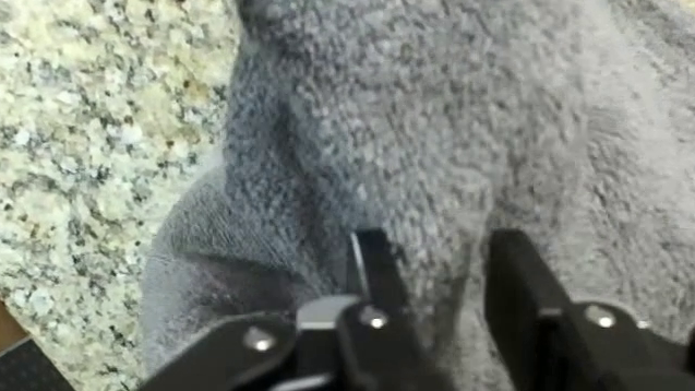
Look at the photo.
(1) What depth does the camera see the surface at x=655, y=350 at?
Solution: 12.5 cm
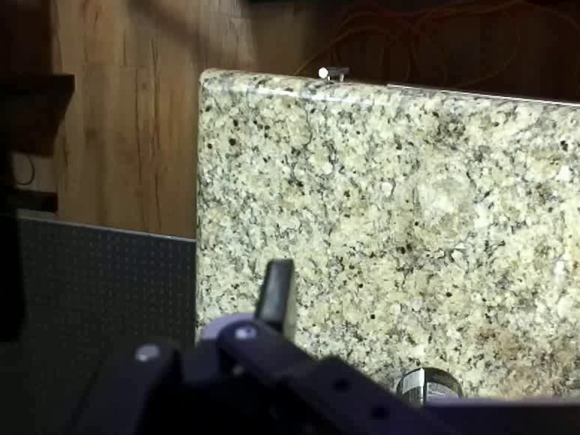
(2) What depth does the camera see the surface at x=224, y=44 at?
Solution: 137.6 cm
